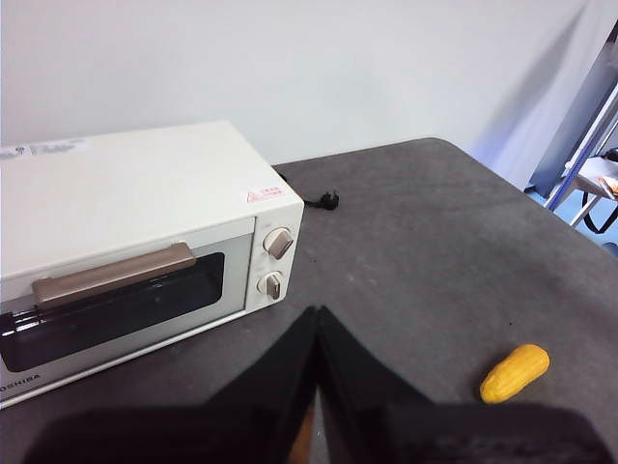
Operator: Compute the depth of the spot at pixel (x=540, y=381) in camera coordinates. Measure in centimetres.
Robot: 62.6cm
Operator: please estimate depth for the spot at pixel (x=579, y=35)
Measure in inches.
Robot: 50.5in
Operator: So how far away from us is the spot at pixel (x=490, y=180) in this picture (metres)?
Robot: 1.061m
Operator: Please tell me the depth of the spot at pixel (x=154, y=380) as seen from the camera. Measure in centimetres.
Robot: 52.9cm
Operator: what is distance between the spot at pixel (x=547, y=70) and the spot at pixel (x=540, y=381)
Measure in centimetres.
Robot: 104.6cm
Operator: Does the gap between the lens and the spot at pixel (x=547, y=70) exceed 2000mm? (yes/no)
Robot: no
